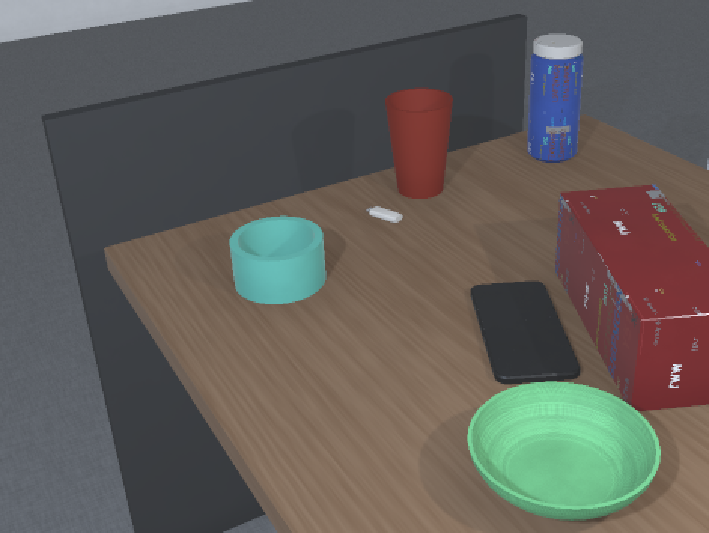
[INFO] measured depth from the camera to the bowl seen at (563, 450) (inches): 28.2
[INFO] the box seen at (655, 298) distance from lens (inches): 28.9
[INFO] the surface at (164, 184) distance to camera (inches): 47.5
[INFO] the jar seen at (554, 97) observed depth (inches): 44.1
